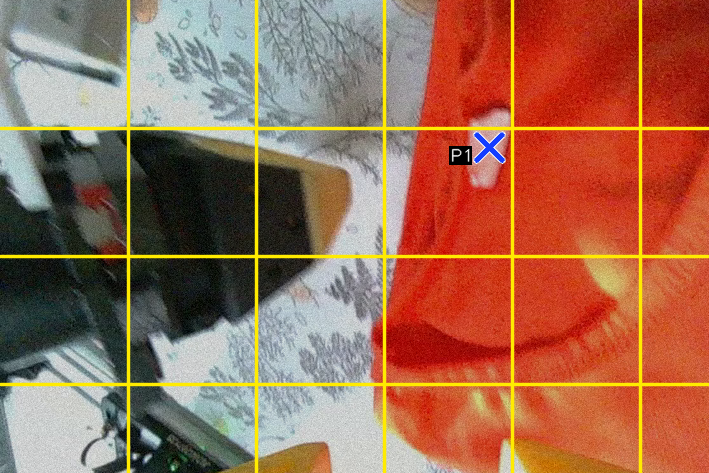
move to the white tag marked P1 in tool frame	2.8 centimeters right, then 3.9 centimeters up, then 11.0 centimeters forward.
